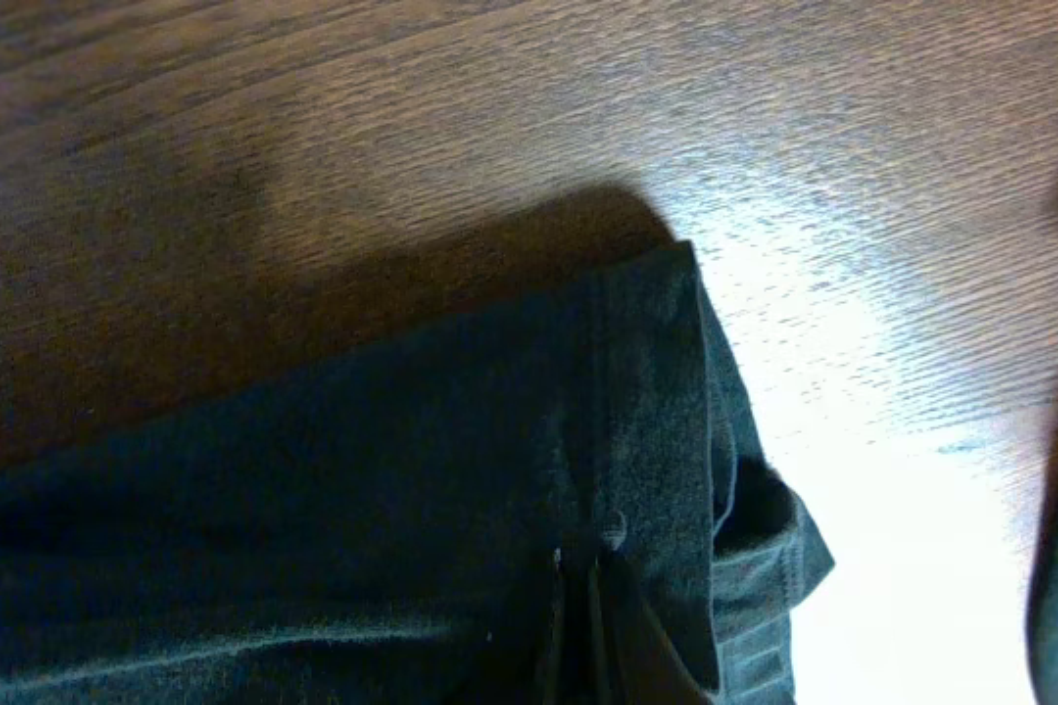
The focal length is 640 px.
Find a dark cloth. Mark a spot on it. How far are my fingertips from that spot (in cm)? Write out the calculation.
Where the fingertips would meet: pixel (571, 584), depth ~ 9.5 cm
Dark cloth: pixel (279, 549), depth ~ 15.8 cm
Ahead = object depth - fingertip depth = 15.8 - 9.5 = 6.3 cm
Right of the fingertips ~ -7.3 cm
Down from the fingertips ~ 1.5 cm
Total distance = sqrt(ahead**2 + right**2 + down**2) = sqrt(6.3**2 + (-7.3)**2 + 1.5**2) = 9.8 cm
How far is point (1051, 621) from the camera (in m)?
0.293
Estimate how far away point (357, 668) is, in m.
0.175
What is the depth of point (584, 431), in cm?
15.0
